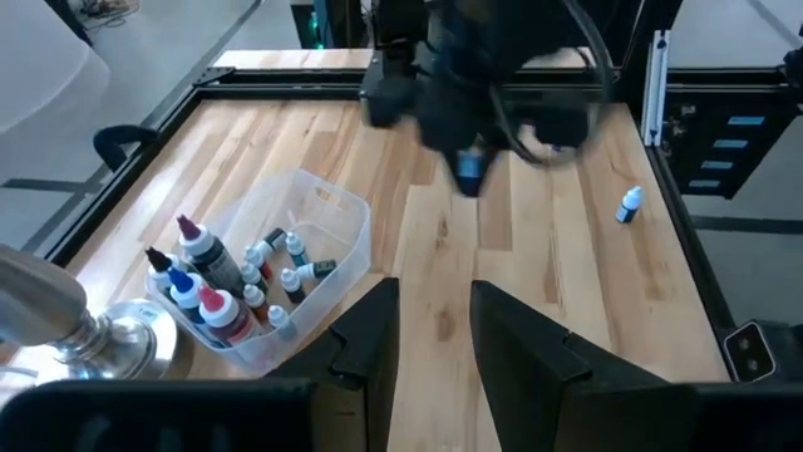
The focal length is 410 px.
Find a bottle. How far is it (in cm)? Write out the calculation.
Pixel: (210, 258)
Endpoints: (196, 267), (224, 246)
Size in pixels = √((224 - 196)² + (267 - 246)²) = 35 px
Actual size ≈ 3.1 cm
Distance = focal length · actual size / size in pixels = 410 · 3.1 / 35 = 36.3 cm
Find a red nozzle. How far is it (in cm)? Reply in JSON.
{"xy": [191, 231], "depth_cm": 37.0}
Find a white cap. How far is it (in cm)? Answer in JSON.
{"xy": [277, 314], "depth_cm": 38.9}
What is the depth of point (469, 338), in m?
0.406
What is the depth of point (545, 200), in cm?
52.2
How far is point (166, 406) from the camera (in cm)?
3.5
